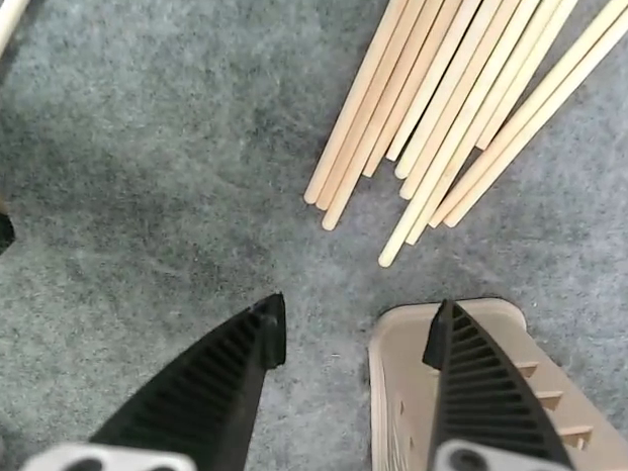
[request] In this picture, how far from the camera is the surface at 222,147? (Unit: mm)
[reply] 179 millimetres
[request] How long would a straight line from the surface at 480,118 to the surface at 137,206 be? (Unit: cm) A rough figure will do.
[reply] 14 centimetres
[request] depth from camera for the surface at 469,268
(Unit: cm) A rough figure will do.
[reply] 21 centimetres
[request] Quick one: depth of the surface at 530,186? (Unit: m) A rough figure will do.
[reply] 0.20 metres
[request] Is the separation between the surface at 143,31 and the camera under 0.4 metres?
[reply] yes
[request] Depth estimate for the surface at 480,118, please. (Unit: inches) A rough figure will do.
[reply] 7 inches
